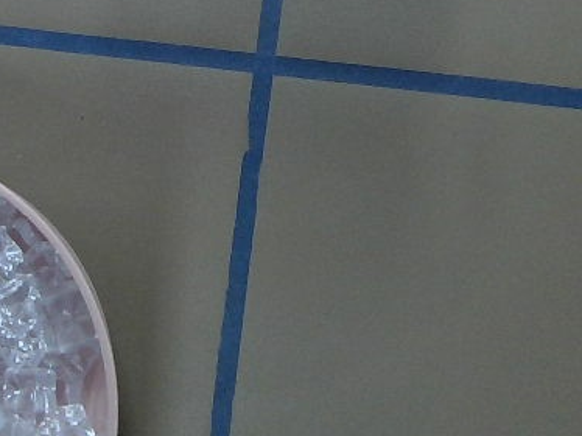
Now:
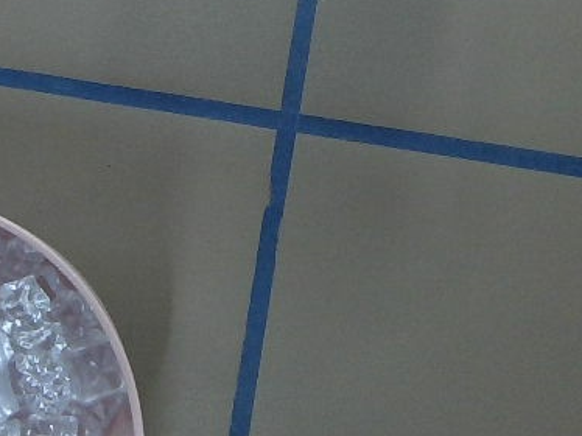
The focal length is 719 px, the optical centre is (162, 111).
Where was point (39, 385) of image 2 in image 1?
[14, 337]
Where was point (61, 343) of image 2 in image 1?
[34, 294]
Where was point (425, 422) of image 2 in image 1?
[415, 366]
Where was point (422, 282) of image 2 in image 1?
[407, 223]
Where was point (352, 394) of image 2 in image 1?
[339, 340]
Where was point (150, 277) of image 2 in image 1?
[128, 230]
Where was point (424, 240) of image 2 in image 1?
[408, 180]
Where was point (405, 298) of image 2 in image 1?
[390, 240]
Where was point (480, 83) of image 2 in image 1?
[461, 15]
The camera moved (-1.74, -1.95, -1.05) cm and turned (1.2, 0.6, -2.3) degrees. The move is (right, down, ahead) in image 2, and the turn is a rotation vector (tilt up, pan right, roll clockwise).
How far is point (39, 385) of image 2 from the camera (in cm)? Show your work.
Same point in image 1: (14, 337)
Lens distortion: small
Without the rotation = (14, 337) rotated by (-1.2, -0.6, 2.3) degrees = (-4, 348)
Disparity in x = -4 - 39 = -43 px
Pixels from centre = -4 - 162 = -166 px
Depth = (focal length * move right - pixels from centre * move ahead) / disparity = (719 * (-1.74) - (-166) * (-1.05)) / (-43) = (-1251.06 - 174.3) / (-43) = -1425.36 / (-43) = 33.1 cm
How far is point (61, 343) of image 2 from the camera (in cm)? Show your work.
Same point in image 1: (34, 294)
Lens distortion: small
Without the rotation = (34, 294) rotated by (-1.2, -0.6, 2.3) degrees = (18, 305)
Disparity in x = 18 - 61 = -43 px
Pixels from centre = 18 - 162 = -144 px
Depth = (focal length * move right - pixels from centre * move ahead) / disparity = (719 * (-1.74) - (-144) * (-1.05)) / (-43) = (-1251.06 - 151.2) / (-43) = -1402.26 / (-43) = 32.6 cm
